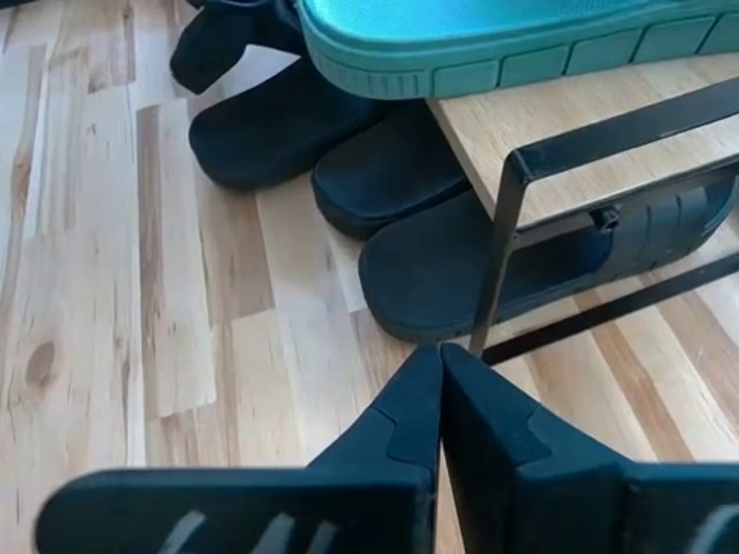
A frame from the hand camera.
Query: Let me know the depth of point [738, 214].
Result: 31.3 cm.
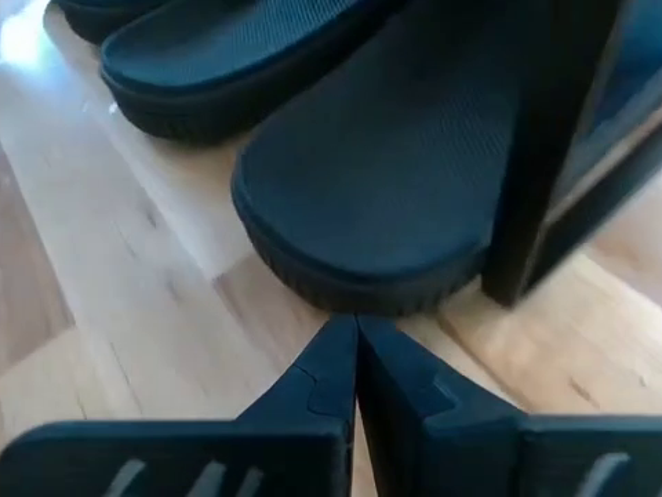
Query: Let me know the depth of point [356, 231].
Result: 11.8 cm.
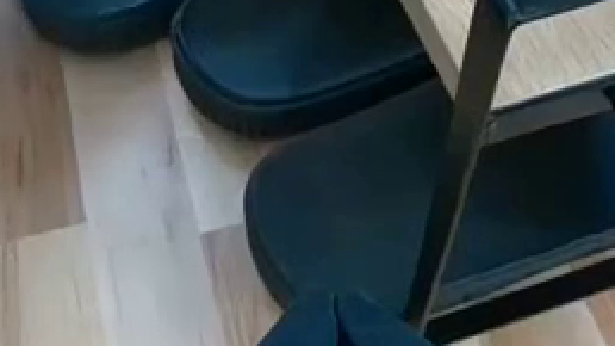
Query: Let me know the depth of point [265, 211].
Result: 28.8 cm.
